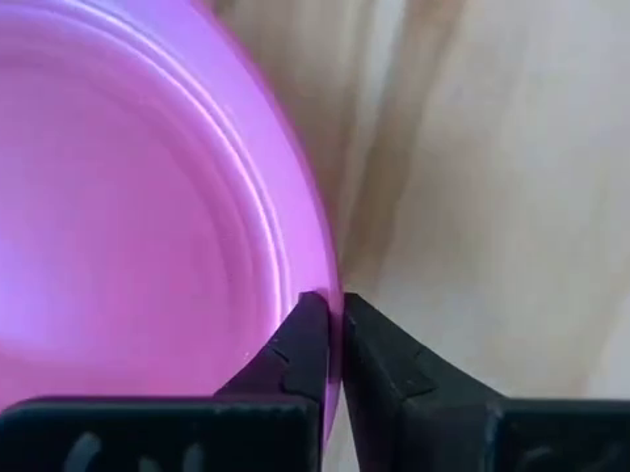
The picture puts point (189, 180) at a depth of 11.8 centimetres.
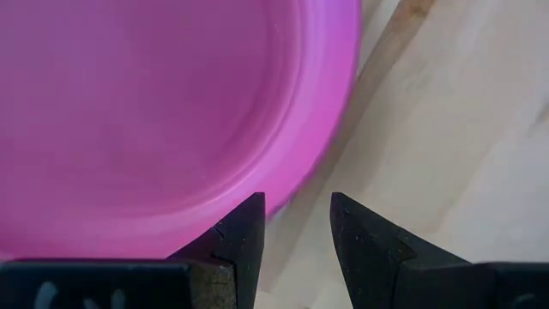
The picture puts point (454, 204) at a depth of 15.9 centimetres.
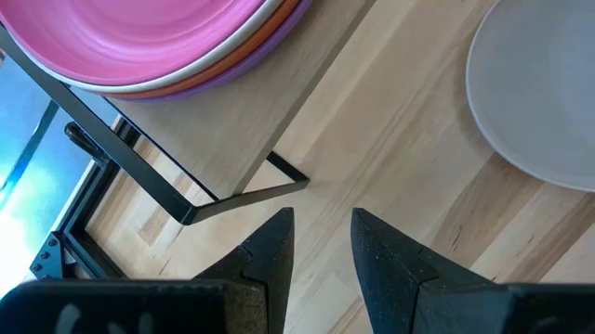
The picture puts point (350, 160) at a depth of 29.0 centimetres.
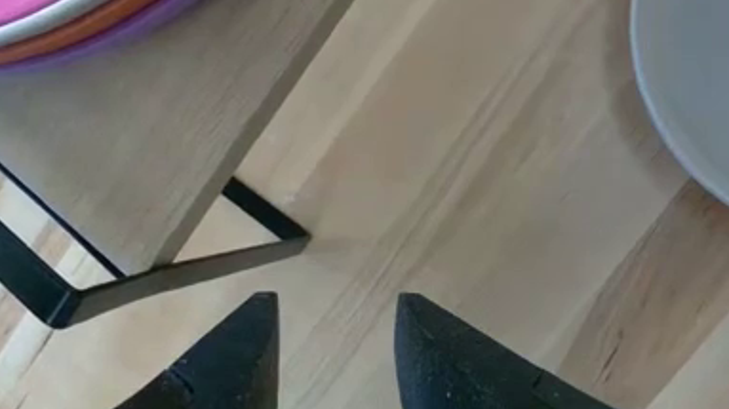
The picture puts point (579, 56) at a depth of 28.3 centimetres.
